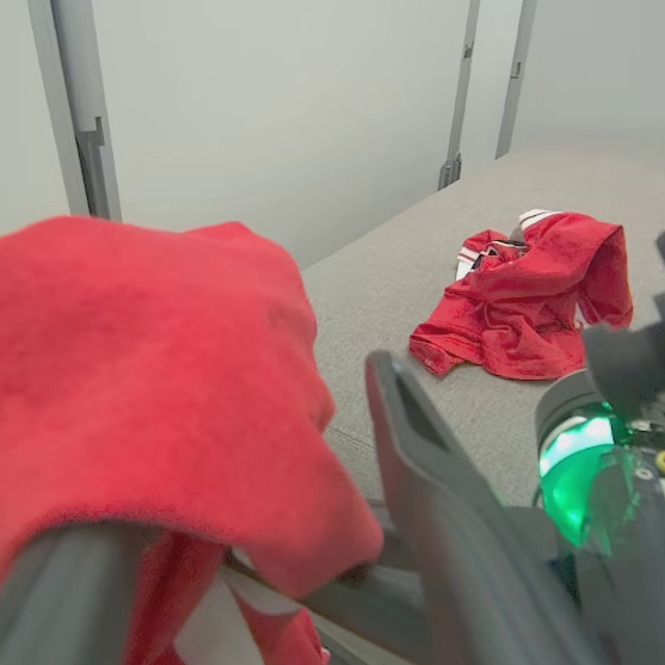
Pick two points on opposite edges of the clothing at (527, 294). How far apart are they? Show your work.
Actual size ≈ 15.6 cm
Edge pixels: (446, 291), (632, 299)
Apparent size = √((632 - 446)² + (299 - 291)²) = 186 px
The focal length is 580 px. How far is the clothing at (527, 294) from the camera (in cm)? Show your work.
Depth = focal length · actual size / apparent size = 580 · 15.6 / 186 = 48.6 cm
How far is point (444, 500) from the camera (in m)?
0.08
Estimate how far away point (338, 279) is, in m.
0.65
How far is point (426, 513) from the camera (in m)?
0.08
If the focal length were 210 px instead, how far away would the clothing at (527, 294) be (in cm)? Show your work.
Depth = focal length · actual size / apparent size = 210 · 15.6 / 186 = 17.6 cm
